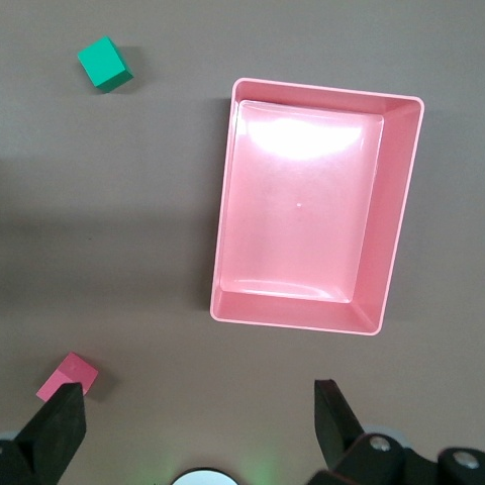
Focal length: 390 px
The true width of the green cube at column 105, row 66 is 53 mm.
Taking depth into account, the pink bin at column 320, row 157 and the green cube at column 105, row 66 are 337 mm apart.
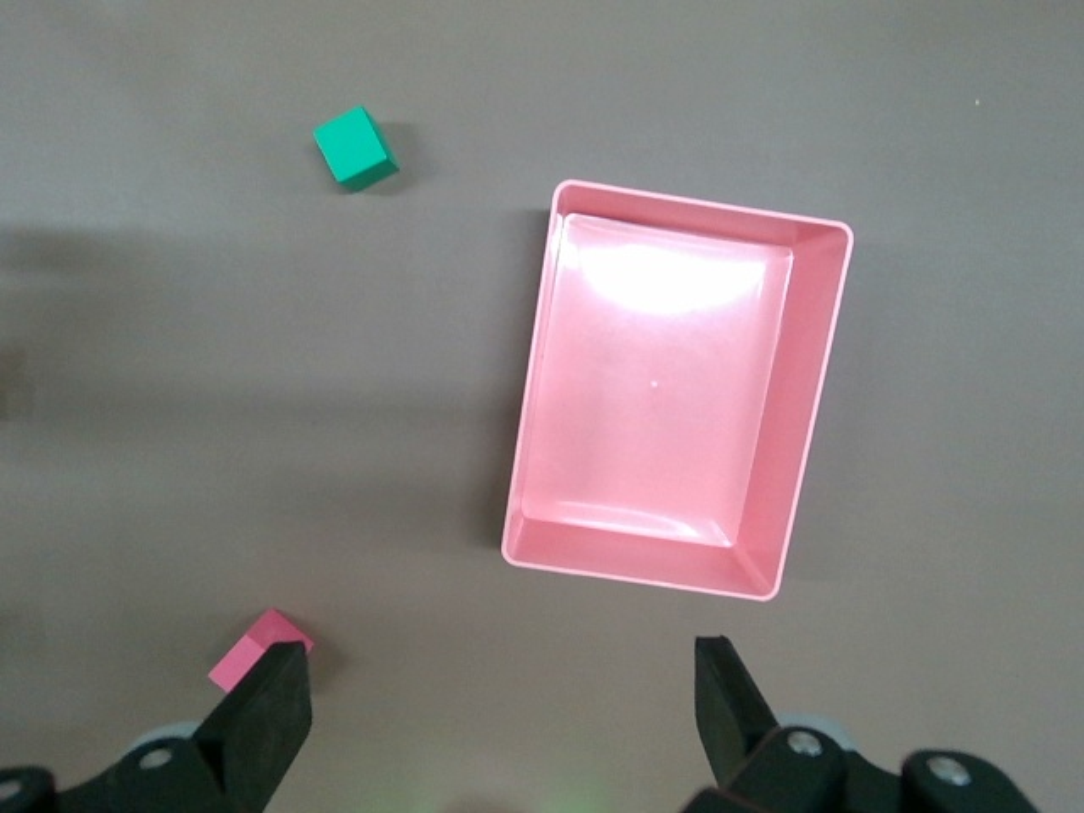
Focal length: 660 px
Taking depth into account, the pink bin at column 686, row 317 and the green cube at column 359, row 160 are 331 mm apart.
